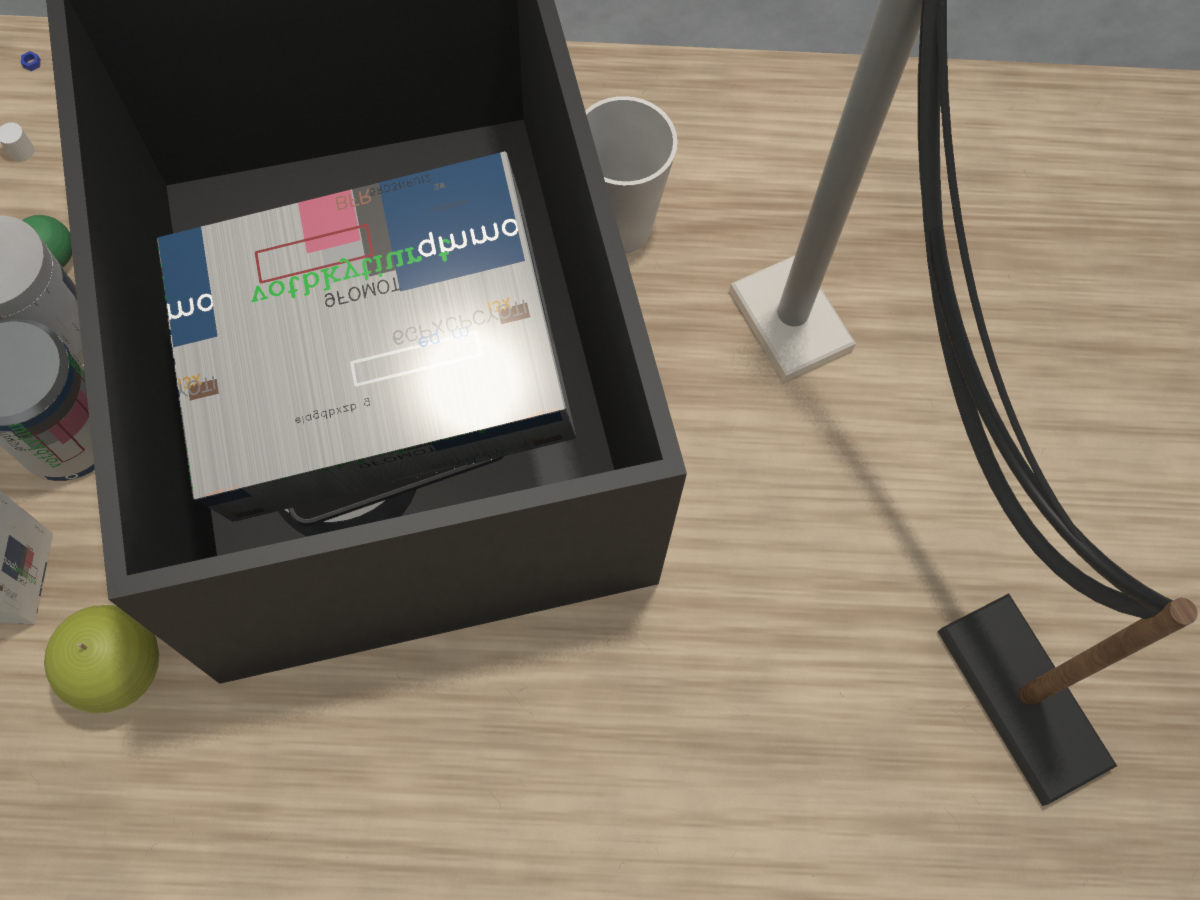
Give the depth of the cap at column 16, row 142 relative to the camera.
Answer:
Roughly 37.9 inches.
Work out how far the cup at column 633, row 156 is from the camera's viewpoint.
Answer:
Its depth is about 36.8 inches.
For this image, is the camera closer to point column 234, row 470 or not, when compared with point column 1071, row 815? Yes or no?
Answer:
Yes
Point column 183, row 141 vs the can at column 43, row 402: is the first one nearer the camera? Yes or no?
Answer:
No
Guess how far the box at column 361, row 340 is from the lens.
Answer:
Approximately 28.7 inches.
